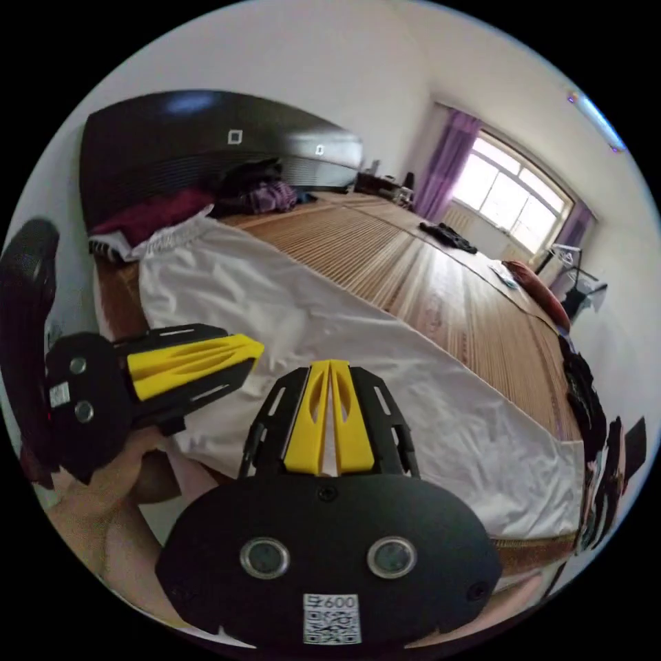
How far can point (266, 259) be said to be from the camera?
626 millimetres

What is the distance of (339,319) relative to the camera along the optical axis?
0.564m

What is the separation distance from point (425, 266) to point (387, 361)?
0.954 meters

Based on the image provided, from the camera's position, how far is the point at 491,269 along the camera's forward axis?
1.842 metres

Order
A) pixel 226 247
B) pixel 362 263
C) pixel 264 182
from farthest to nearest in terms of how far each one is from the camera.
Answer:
pixel 264 182 > pixel 362 263 > pixel 226 247

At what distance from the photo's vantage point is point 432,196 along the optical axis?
510.2 cm

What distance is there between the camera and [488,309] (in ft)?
3.361

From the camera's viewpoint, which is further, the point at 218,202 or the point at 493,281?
the point at 493,281

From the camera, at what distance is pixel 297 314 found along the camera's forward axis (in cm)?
53.9

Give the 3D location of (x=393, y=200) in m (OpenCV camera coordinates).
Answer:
(1.297, -2.693, 3.084)

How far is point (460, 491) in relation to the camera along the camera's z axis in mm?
324

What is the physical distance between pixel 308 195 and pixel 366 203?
1.018 metres

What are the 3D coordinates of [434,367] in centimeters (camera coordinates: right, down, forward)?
(32.8, 8.1, 53.6)

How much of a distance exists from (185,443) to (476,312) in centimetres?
138.0

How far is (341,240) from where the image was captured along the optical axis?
3.496 feet

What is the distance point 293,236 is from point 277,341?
750 millimetres

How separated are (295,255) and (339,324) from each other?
481 millimetres

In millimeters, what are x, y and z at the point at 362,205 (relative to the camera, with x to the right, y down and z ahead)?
(417, -1553, 1923)

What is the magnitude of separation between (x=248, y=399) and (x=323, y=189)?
10.819ft

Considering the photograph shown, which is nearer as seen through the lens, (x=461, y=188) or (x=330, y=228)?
(x=330, y=228)

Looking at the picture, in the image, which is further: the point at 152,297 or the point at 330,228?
the point at 330,228

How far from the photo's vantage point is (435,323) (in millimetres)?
757

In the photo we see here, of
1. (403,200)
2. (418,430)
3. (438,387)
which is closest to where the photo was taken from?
(418,430)
